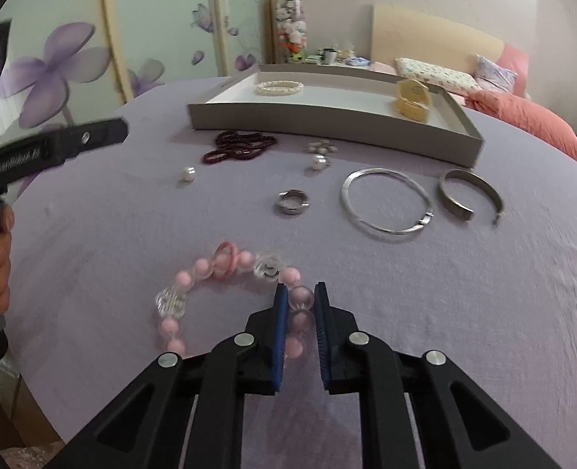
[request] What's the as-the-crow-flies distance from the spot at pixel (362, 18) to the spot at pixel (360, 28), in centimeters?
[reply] Close to 10.2 centimetres.
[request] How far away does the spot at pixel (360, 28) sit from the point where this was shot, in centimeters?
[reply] I'd estimate 149.2 centimetres.
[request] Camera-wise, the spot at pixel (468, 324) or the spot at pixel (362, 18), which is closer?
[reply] The spot at pixel (468, 324) sits closer.
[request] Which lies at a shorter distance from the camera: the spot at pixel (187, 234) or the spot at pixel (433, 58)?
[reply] It looks like the spot at pixel (187, 234) is nearer.
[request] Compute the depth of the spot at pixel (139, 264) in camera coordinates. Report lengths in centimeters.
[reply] 14.8 centimetres from the camera.
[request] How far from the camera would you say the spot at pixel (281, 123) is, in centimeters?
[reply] The depth is 23.5 centimetres.
